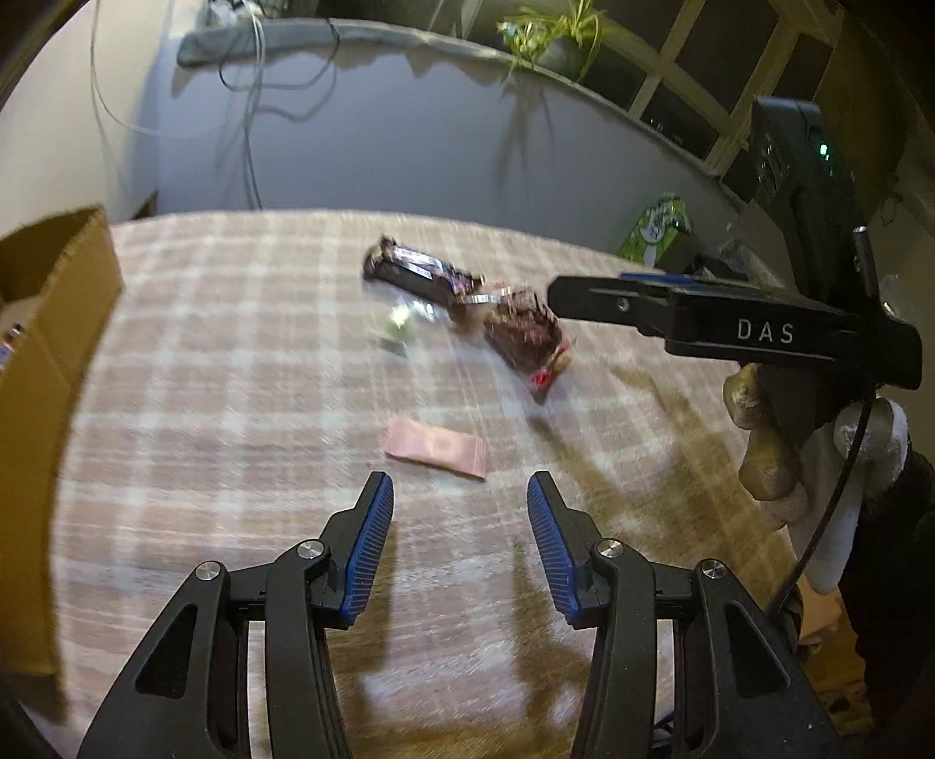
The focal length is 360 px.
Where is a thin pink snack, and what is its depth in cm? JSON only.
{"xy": [436, 446], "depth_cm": 16.4}
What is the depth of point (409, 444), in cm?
16.3
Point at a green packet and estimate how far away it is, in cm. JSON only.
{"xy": [664, 219], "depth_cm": 71.7}
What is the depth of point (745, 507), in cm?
20.8
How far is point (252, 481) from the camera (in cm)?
12.9
